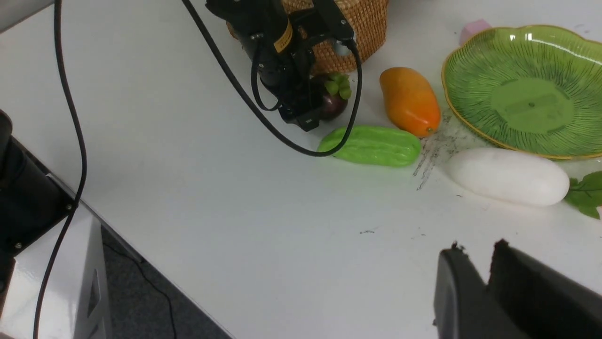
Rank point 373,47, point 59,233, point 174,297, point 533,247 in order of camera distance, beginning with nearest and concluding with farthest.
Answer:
point 533,247 < point 59,233 < point 373,47 < point 174,297

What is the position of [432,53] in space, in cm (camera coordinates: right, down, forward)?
(19.4, -19.4, 67.5)

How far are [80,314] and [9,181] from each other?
0.18 m

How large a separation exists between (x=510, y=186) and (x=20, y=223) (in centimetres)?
57.4

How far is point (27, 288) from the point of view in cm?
51.1

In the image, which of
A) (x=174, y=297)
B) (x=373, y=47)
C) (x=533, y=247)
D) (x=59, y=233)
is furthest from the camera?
(x=174, y=297)

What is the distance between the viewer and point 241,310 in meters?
0.46

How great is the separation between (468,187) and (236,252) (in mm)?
286

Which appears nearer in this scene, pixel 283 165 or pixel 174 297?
pixel 283 165

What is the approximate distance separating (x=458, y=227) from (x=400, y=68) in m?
0.24

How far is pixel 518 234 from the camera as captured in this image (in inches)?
18.90

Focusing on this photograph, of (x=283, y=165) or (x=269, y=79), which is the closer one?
(x=269, y=79)

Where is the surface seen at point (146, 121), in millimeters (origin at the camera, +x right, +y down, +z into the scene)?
(-245, -84, 645)

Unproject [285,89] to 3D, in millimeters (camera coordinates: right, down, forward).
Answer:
(-28, -102, 495)

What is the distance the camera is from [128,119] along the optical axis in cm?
65.1

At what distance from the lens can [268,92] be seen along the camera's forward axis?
2.143ft

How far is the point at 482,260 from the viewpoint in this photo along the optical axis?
1.527 feet

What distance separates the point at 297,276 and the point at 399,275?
111mm

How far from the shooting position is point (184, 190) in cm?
56.0

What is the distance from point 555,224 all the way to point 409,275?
6.98 inches

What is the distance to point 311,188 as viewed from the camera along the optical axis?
21.37 inches

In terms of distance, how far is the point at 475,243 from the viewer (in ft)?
1.57
